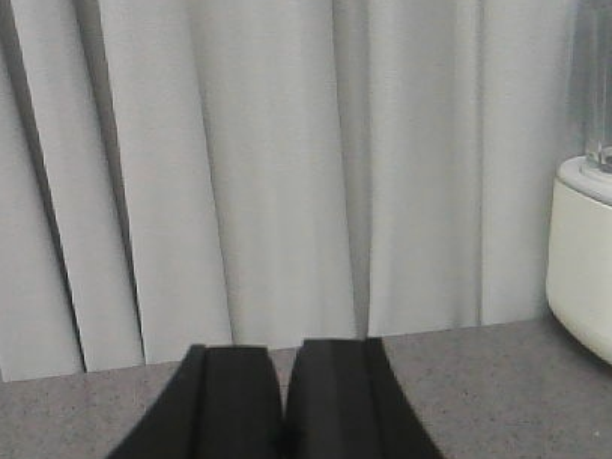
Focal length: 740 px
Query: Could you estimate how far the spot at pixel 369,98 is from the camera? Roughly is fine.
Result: 73 centimeters
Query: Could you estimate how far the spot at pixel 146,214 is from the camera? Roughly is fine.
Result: 72 centimeters
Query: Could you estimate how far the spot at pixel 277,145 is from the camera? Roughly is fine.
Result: 73 centimeters
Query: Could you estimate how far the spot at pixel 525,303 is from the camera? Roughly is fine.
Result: 81 centimeters
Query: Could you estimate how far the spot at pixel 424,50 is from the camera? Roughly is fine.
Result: 72 centimeters
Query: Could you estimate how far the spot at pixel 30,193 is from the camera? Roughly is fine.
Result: 70 centimeters
